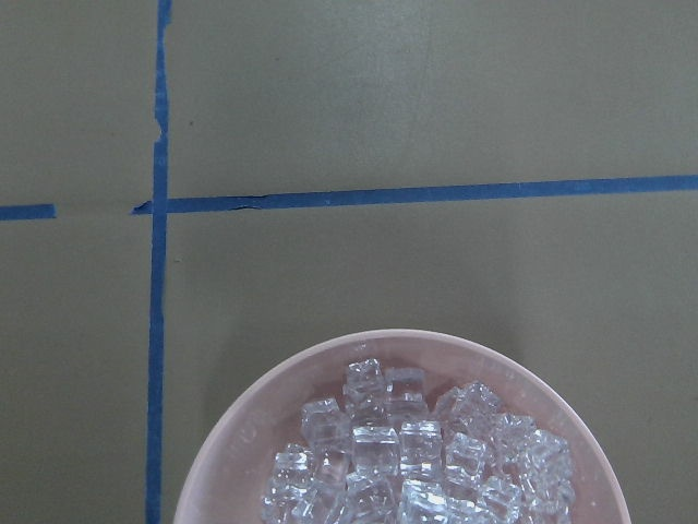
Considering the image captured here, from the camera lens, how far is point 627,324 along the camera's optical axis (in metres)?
0.326

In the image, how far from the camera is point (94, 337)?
0.333 m

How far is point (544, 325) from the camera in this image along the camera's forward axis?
327 millimetres

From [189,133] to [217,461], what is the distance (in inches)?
8.65

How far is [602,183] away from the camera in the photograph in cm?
33.8

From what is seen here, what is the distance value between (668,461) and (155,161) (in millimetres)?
388

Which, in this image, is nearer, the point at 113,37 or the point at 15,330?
the point at 15,330

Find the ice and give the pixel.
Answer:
(404, 459)

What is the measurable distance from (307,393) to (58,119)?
0.854 feet

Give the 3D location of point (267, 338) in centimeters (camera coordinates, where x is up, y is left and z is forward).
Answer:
(-5.1, 5.4, 33.0)

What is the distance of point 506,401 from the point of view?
0.264m

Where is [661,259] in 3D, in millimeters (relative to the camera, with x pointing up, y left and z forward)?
(1, -204, 331)

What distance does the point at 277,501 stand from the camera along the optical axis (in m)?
0.277

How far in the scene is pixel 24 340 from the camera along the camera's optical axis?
334 millimetres

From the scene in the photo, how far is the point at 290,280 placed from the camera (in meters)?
0.335

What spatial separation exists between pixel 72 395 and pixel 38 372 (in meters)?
0.028

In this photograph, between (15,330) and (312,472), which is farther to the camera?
(15,330)

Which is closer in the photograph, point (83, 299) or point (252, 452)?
point (252, 452)
